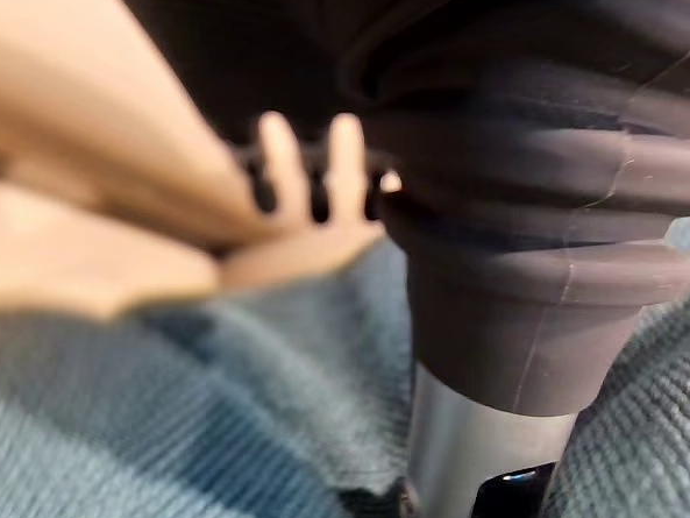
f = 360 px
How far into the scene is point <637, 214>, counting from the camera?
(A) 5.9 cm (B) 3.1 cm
A
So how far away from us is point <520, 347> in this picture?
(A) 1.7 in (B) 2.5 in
B
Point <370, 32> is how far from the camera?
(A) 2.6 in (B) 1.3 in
A
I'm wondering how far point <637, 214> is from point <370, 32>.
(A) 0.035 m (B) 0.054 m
B
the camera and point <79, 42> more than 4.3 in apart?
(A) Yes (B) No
A
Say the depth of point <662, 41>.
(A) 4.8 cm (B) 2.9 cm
A
